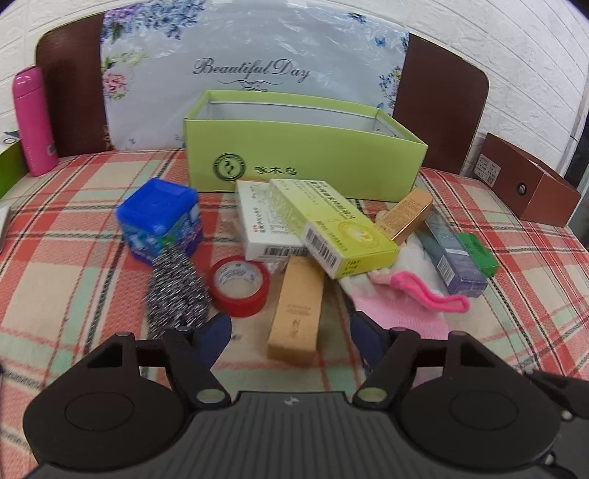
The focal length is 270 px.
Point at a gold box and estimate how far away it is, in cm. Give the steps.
Pixel: (296, 313)
Endpoints: (277, 305), (320, 315)
Size in pixels = √((320 - 277)² + (315 - 305)²) = 44 px
Real size ≈ 3.0 cm
Distance from the camera = focal length × real size / size in pixels = 270 × 3.0 / 44 = 18.4 cm
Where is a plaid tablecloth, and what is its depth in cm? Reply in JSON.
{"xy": [74, 258], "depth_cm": 20.4}
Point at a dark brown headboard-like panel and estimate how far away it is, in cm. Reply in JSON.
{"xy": [441, 92], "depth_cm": 38.0}
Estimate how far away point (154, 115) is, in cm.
36.1
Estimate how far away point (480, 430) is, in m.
0.04
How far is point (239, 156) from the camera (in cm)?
27.3
